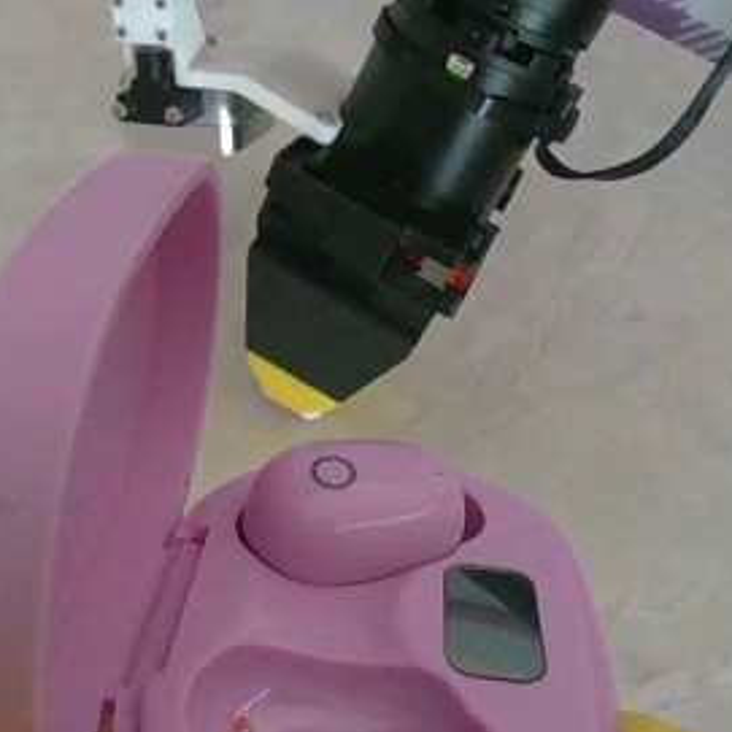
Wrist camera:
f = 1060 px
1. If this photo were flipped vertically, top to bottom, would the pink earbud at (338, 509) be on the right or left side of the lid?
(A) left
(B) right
B
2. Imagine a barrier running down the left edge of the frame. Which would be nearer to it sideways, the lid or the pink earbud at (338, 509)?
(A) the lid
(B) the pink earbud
A
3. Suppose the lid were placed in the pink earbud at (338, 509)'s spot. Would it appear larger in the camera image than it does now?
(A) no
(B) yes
A
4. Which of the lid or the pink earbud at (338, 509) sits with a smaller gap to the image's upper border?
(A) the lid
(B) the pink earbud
A
